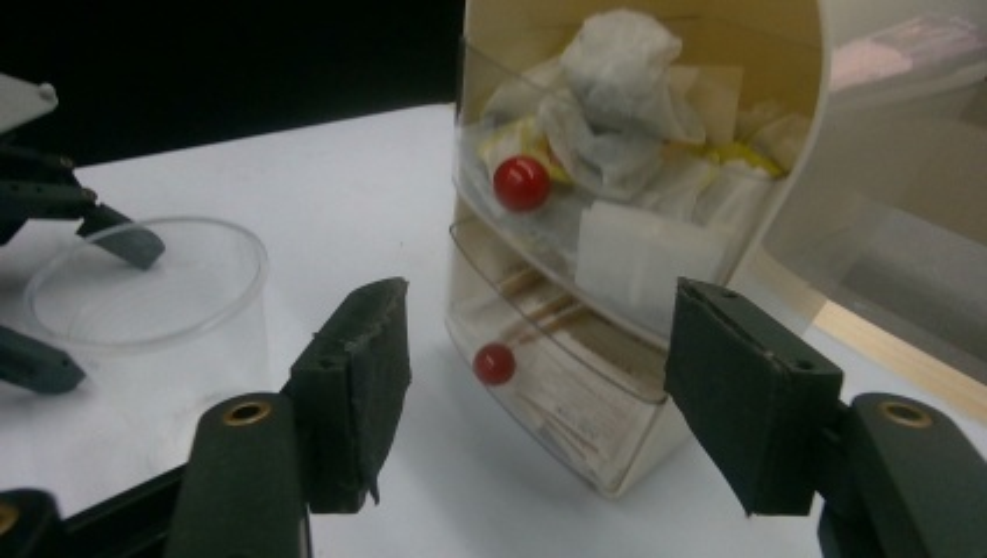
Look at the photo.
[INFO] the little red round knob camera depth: 7.8 in.
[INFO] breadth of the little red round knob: 0.7 in.
